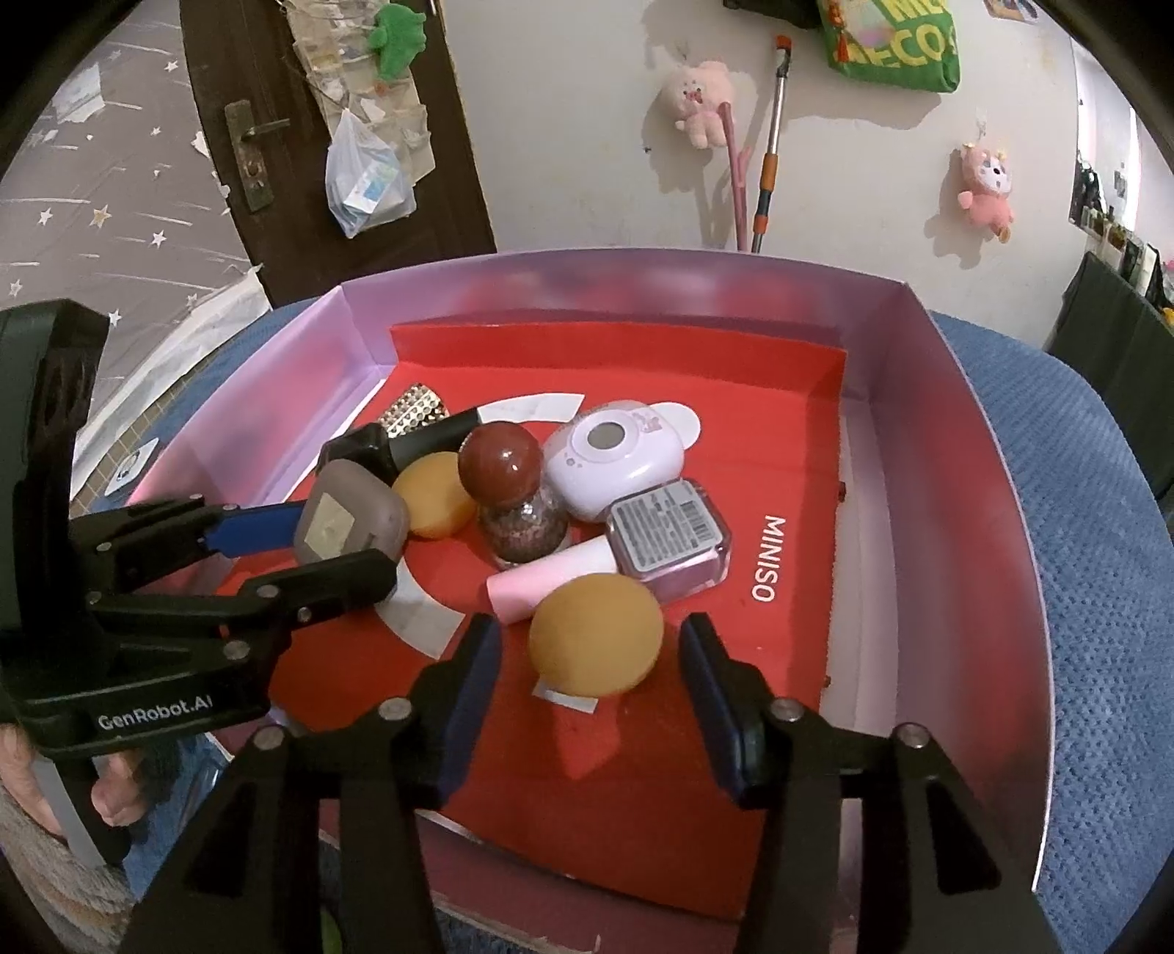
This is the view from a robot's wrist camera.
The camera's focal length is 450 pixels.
The tan disc at (596, 634) is roughly 0.037 m across.
The tan disc at (596, 634) is at a depth of 0.118 m.
